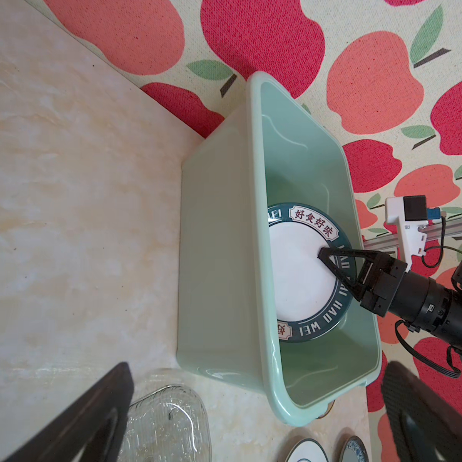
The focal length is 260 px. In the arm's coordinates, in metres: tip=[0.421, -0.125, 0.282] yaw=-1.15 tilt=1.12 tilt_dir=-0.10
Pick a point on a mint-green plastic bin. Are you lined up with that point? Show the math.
Mint-green plastic bin: at (242, 166)
Spot straight below the gripper: (64, 362)
Error right in the image ≈ 0.087 m
Error up in the image ≈ 0.190 m
Image right, in the arm's axes = (cos(yaw), sin(yaw)) = (cos(-1.15), sin(-1.15)) = (0.408, -0.913)
Image up, in the arm's axes = (-sin(yaw), cos(yaw)) = (0.913, 0.408)
Move = error right * image right + error up * image up = 0.087 * (0.408, -0.913) + 0.190 * (0.913, 0.408) = (0.209, -0.002) m
New position = tip + move = (0.421, -0.125) + (0.209, -0.002) = (0.630, -0.127) m
Length of the move = sqrt(0.209^2 + (-0.002)^2) = 0.209 m
Lined up (within 0.02 m)? 0.209 >= 0.02, so no
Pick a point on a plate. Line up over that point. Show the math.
Plate: at (312, 297)
Spot straight below the gripper: (64, 362)
Error right in the image ≈ 0.246 m
Error up in the image ≈ 0.074 m
Image right, in the arm's axes = (cos(yaw), sin(yaw)) = (cos(-1.15), sin(-1.15)) = (0.408, -0.913)
Image up, in the arm's axes = (-sin(yaw), cos(yaw)) = (0.913, 0.408)
Move = error right * image right + error up * image up = 0.246 * (0.408, -0.913) + 0.074 * (0.913, 0.408) = (0.168, -0.194) m
New position = tip + move = (0.421, -0.125) + (0.168, -0.194) = (0.589, -0.319) m
Length of the move = sqrt(0.168^2 + (-0.194)^2) = 0.257 m
Lined up already (within 0.02 m)? 0.257 >= 0.02, so no
